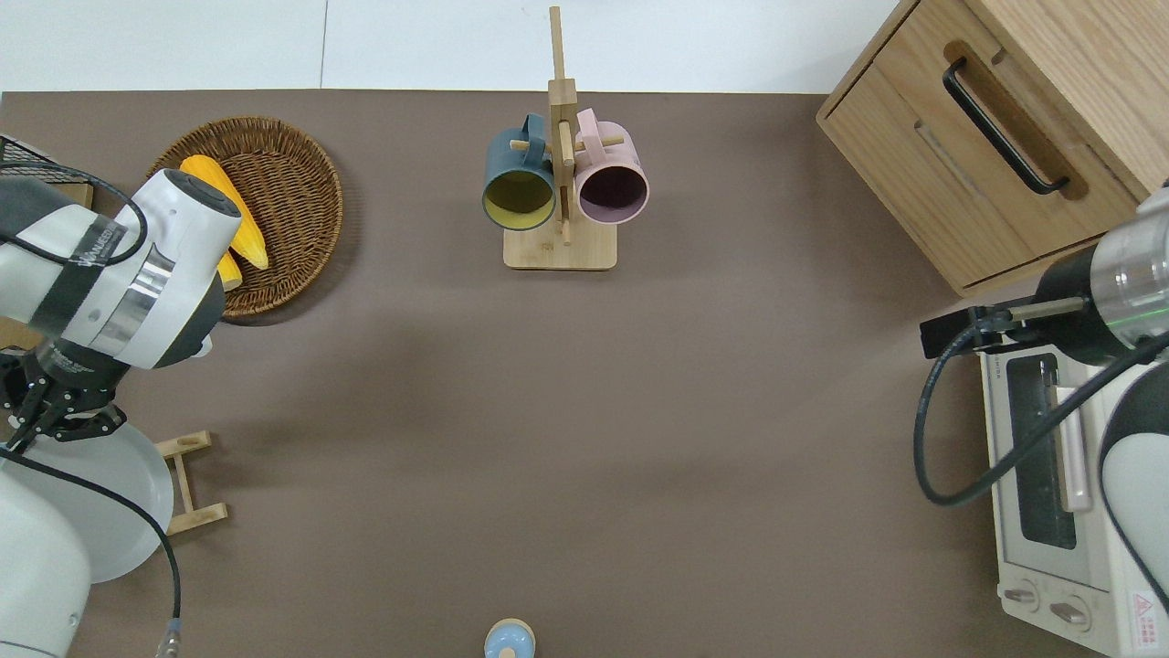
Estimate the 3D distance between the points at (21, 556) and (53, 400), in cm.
33.4
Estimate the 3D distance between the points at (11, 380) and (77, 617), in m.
0.360
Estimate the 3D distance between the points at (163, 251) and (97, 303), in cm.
6.2
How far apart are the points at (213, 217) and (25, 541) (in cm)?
28.1
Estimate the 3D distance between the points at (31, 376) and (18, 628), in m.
0.364
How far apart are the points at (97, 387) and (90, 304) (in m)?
0.196
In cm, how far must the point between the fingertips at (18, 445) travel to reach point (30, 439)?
3.0
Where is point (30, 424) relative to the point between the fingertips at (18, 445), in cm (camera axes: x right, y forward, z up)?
2.2, -1.1, 2.3
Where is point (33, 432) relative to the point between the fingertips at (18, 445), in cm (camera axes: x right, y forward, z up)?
3.0, -1.7, 1.6
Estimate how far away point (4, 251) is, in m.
0.428
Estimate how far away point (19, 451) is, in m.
0.645
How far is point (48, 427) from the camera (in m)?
0.635
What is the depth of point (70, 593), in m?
0.383
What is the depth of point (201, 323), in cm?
51.2
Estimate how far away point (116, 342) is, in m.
0.483
